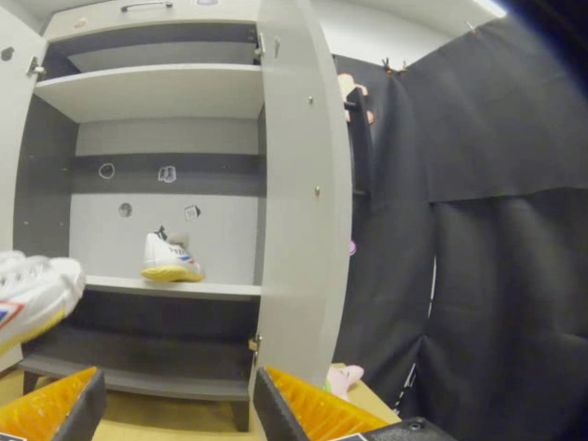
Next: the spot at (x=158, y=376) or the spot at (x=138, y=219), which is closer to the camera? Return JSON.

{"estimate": "spot at (x=158, y=376)"}

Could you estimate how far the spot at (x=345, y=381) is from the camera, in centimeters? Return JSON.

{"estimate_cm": 69.8}

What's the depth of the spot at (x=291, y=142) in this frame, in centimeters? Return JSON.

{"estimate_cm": 35.0}

